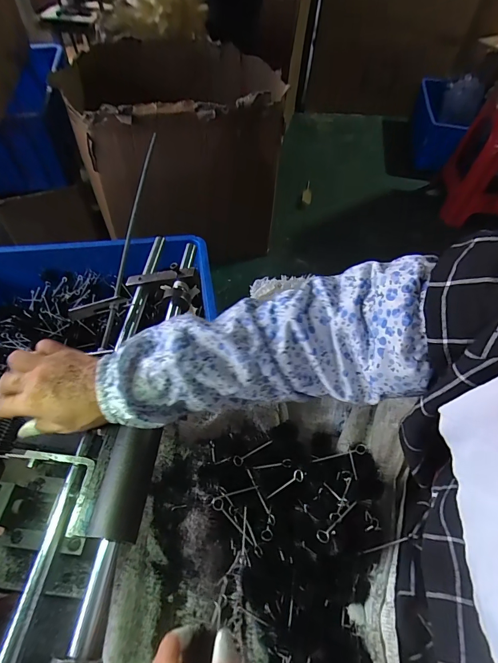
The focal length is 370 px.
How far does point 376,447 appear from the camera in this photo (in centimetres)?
43.0

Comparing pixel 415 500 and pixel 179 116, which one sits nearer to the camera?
pixel 415 500

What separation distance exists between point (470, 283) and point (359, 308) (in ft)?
0.247

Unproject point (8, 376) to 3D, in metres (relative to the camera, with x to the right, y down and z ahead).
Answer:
(-0.224, 0.043, 0.338)

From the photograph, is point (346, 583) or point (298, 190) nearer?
point (346, 583)

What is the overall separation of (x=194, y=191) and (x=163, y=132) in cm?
20.5

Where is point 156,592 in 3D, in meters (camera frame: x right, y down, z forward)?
(-0.093, 0.261, 0.360)

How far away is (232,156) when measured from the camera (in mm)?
1133

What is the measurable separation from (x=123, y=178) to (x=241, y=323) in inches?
39.31

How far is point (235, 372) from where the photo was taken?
1.005ft

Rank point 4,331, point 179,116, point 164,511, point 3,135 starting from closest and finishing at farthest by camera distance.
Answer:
1. point 164,511
2. point 4,331
3. point 179,116
4. point 3,135

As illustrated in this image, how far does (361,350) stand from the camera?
0.275 metres

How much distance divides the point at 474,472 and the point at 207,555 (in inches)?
11.13

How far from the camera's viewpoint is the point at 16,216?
126.6 centimetres

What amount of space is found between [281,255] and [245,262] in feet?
0.579

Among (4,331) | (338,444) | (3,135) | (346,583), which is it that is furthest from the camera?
(3,135)

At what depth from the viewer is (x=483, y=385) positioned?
207 millimetres

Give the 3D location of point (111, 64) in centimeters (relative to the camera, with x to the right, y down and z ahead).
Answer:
(-45.5, -88.1, 123.1)

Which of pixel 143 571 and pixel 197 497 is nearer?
pixel 143 571

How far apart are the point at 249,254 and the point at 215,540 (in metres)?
1.219

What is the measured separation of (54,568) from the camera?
1.167 feet

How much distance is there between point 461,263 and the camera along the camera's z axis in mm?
230

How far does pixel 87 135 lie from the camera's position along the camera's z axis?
1.025m
